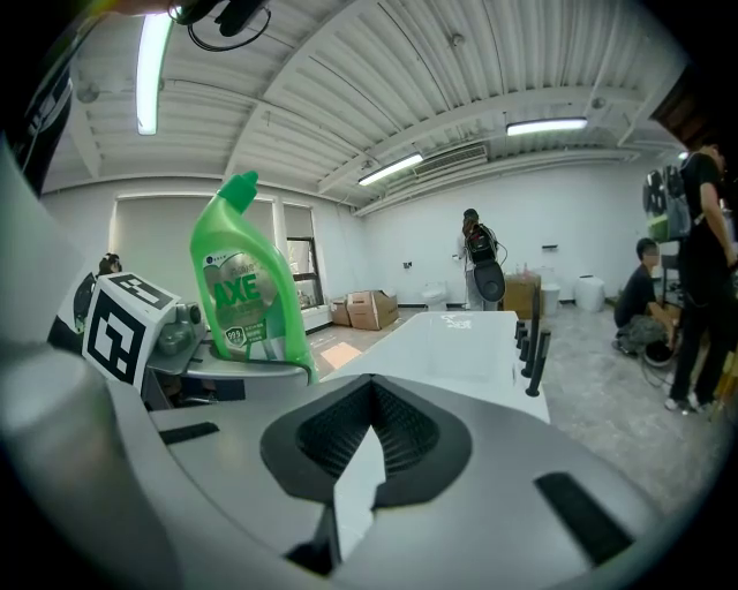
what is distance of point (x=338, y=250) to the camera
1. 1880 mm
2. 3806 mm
2

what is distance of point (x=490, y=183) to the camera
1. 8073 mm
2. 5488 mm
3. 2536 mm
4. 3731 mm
3

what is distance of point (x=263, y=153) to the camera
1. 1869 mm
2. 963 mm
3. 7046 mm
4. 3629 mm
1

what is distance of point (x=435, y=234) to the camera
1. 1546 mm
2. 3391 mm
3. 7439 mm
2

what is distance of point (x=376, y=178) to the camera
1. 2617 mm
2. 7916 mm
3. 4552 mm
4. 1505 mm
1

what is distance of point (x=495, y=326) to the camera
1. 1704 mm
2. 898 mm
2

